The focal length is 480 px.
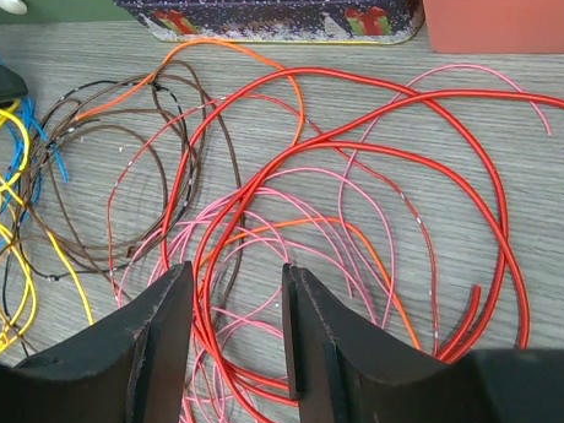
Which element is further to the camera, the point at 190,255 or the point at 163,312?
the point at 190,255

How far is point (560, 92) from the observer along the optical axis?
0.728 ft

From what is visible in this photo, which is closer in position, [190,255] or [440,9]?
[440,9]

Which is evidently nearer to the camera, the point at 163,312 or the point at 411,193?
the point at 163,312

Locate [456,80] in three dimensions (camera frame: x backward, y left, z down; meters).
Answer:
(-0.238, -0.084, -0.063)

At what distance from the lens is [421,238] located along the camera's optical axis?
0.231m

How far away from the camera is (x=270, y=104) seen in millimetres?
270

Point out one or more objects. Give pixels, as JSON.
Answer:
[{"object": "red cable", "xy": [337, 76]}]

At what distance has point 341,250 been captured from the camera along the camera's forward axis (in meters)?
0.242

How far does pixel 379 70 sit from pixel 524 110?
0.232 ft

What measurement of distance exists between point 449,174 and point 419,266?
0.045m

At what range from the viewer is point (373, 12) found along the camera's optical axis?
0.737 ft

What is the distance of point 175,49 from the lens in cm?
29.6

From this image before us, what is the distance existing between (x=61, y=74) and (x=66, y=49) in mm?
19

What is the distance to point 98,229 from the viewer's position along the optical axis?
11.65 inches

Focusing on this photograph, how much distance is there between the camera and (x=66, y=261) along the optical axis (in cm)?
29.6

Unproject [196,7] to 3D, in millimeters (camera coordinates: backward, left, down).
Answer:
(-251, 45, -107)

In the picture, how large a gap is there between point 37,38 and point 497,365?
15.53 inches
